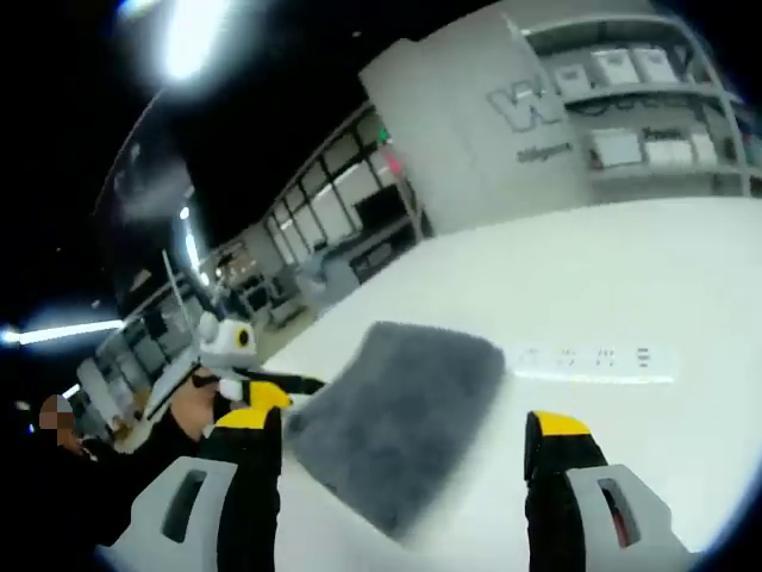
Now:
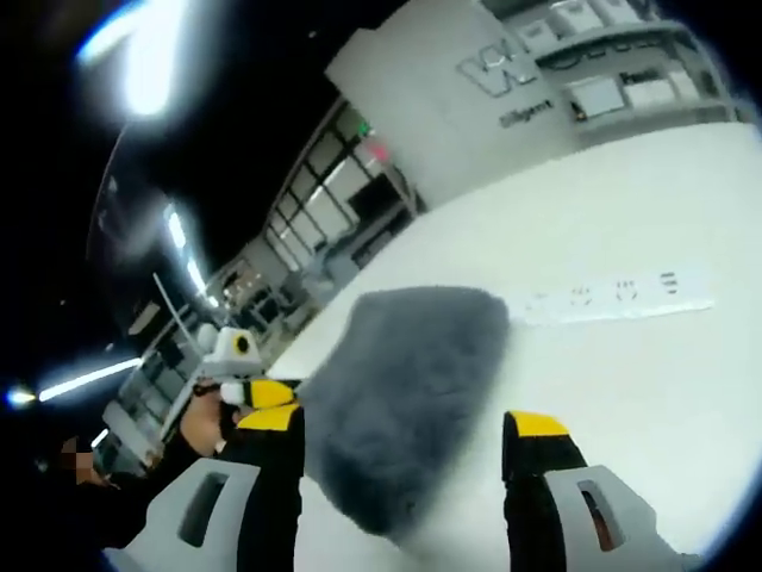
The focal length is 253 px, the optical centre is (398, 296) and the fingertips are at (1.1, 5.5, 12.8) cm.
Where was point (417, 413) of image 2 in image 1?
[420, 440]
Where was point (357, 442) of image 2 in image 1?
[366, 459]
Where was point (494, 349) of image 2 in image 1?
[491, 394]
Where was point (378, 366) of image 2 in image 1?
[385, 392]
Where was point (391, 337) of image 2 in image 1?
[399, 367]
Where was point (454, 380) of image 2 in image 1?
[454, 417]
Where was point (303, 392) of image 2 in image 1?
[311, 404]
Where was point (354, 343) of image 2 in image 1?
[365, 367]
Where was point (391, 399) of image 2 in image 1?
[396, 424]
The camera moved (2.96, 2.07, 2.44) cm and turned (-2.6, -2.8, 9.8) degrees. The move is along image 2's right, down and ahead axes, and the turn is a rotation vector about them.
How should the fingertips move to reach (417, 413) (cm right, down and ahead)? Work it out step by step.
Match in image 1: (420, 440)
Lens distortion: too large to triangulate
Depth by eye ≈ 13.9 cm
Right of the camera ≈ 1.1 cm
Down from the camera ≈ 6.9 cm
Offset = (right, down, depth) - fingertips = (1.1, 6.9, 13.9) - (1.1, 5.5, 12.8) = (0.0, 1.4, 1.1) cm
Between the fingers? maybe
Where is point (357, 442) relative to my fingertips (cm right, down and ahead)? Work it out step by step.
Match in image 1: (366, 459)
Lens distortion: too large to triangulate
Depth by eye ≈ 13.8 cm
Right of the camera ≈ -2.5 cm
Down from the camera ≈ 9.2 cm
Offset = (right, down, depth) - fingertips = (-2.5, 9.2, 13.8) - (1.1, 5.5, 12.8) = (-3.6, 3.7, 1.0) cm
Between the fingers? no
